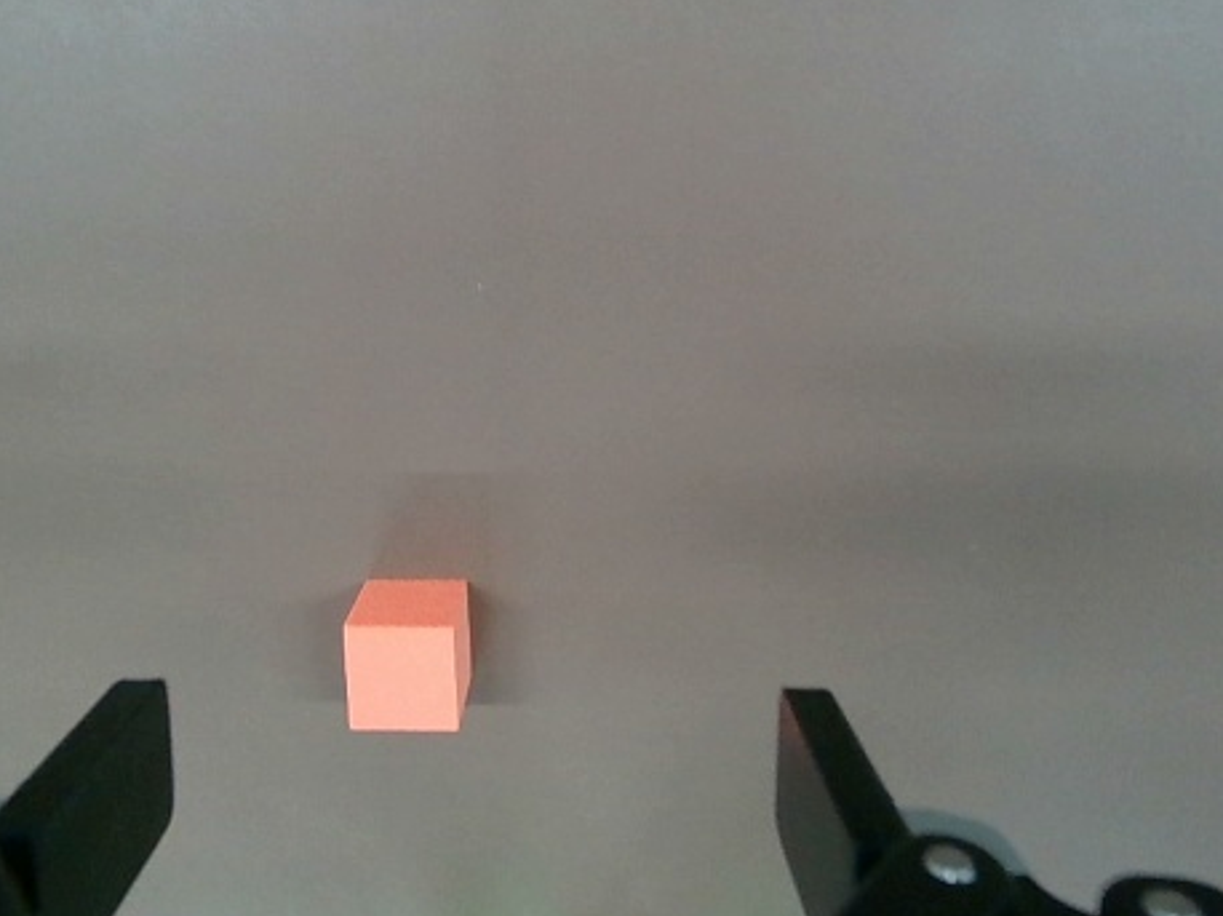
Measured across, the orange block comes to 6.9 cm.
